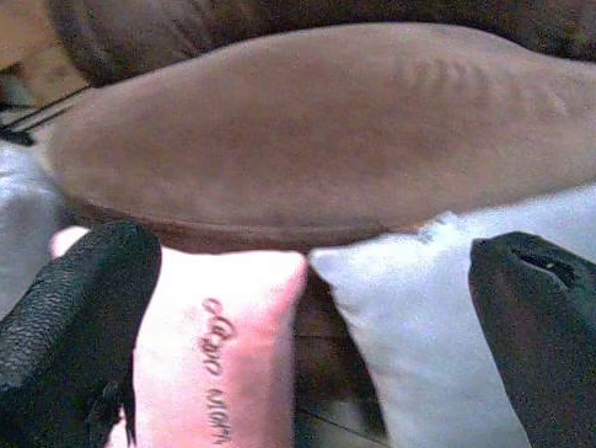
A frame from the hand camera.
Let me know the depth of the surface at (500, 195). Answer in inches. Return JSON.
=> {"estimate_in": 16.7}
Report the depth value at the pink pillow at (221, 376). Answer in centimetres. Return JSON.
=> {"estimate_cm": 40.9}
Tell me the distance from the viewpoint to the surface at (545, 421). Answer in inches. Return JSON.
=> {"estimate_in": 3.1}
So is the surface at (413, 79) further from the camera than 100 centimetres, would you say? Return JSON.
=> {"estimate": false}
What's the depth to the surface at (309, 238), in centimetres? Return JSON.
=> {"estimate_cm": 44.3}
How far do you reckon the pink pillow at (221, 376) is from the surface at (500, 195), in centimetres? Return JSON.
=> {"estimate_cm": 27.5}
